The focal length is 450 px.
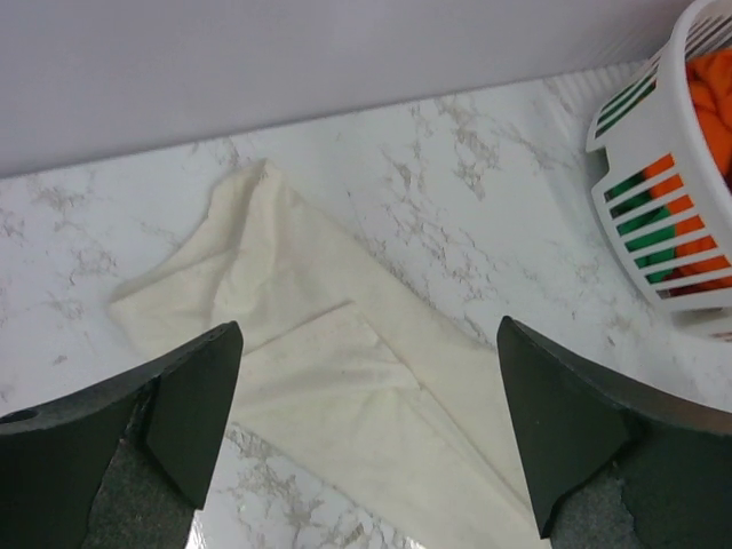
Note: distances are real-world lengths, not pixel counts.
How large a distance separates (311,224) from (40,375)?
268mm

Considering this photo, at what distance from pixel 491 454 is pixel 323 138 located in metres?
0.37

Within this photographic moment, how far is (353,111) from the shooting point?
19.86 inches

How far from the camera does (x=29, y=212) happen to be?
39.3 centimetres

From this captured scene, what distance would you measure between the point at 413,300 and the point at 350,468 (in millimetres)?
173

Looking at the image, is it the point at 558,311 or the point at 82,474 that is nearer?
the point at 82,474

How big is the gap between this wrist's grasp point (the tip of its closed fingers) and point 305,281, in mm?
300

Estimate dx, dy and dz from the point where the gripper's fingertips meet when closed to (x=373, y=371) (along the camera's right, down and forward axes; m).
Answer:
(0.003, 0.074, 0.288)

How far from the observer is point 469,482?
17.09 inches

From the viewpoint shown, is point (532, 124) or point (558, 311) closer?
point (558, 311)

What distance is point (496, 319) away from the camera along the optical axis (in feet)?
1.59

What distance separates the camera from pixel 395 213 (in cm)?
48.6

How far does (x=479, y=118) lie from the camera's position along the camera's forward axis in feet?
1.80

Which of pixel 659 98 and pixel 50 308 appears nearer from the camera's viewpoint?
pixel 50 308

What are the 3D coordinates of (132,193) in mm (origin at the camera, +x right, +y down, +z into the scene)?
(-227, -78, 419)

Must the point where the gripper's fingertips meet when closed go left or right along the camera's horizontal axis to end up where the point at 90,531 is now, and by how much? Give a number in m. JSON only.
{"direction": "left", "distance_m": 0.045}

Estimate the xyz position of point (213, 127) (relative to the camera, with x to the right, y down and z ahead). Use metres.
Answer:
(-0.158, -0.147, 0.442)

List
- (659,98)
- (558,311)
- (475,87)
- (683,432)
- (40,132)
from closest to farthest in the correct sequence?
1. (683,432)
2. (40,132)
3. (659,98)
4. (558,311)
5. (475,87)

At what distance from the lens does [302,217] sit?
458mm

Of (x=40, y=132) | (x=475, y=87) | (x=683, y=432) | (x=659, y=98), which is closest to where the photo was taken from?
(x=683, y=432)

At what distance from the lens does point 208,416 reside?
0.12 meters

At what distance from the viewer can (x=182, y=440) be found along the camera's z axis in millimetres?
104

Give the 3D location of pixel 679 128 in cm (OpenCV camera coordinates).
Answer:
(28.6, -13.7, 41.2)

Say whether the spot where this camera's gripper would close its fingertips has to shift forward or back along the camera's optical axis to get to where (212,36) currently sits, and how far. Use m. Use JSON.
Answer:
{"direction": "forward", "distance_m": 0.185}

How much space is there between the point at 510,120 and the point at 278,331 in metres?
0.39

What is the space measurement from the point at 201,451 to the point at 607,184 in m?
0.54

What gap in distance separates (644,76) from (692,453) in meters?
0.57
